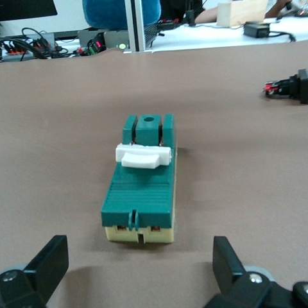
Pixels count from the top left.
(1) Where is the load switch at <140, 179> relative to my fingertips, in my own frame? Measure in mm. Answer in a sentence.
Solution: Along the gripper's own axes, the load switch at <140, 179> is offset from the fingertips by 0 mm to the right, 45 mm up and 12 mm forward.
